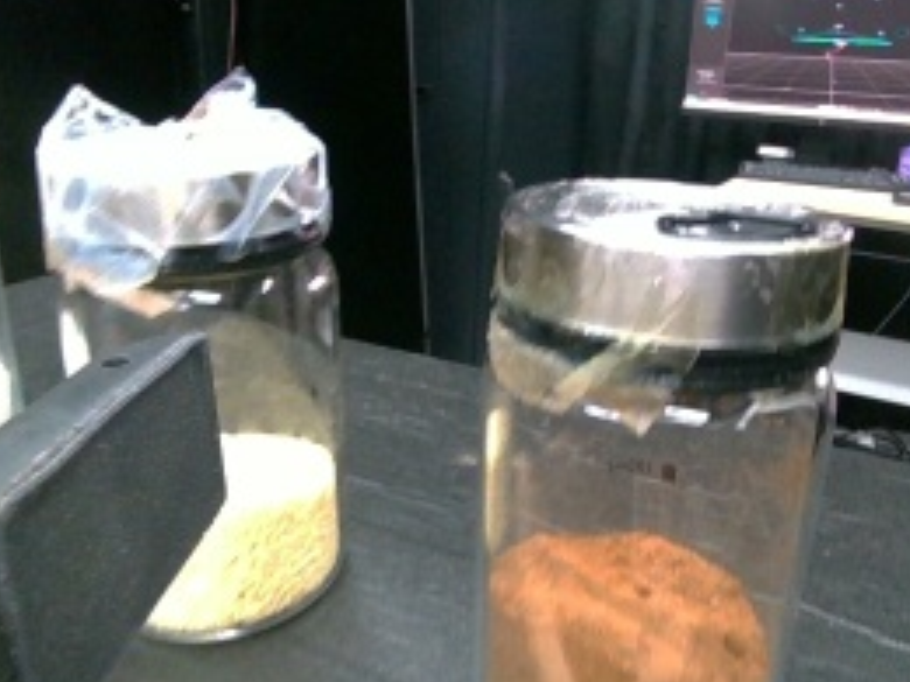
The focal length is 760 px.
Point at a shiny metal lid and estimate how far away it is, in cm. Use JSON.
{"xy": [645, 260], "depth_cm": 9.9}
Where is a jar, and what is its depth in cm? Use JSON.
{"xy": [663, 323], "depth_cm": 10.0}
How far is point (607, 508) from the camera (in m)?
0.11
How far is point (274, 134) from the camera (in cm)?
16.4
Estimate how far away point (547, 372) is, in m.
0.11
